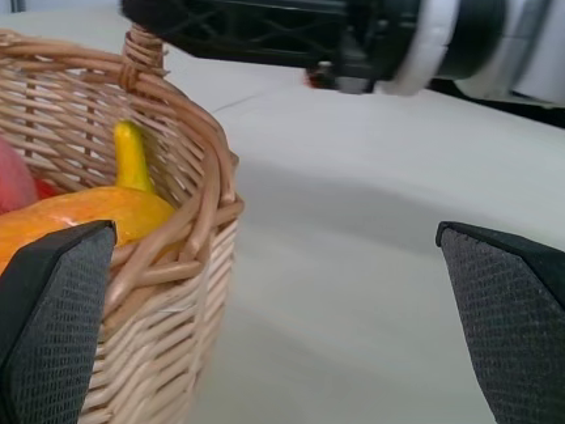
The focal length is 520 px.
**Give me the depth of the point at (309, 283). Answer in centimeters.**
28

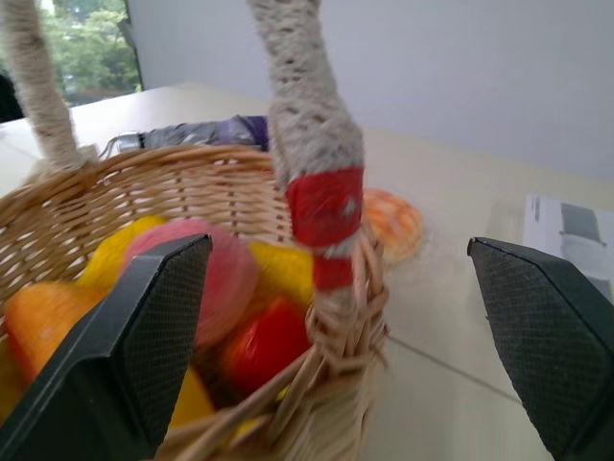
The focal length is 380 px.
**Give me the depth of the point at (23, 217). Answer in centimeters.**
20

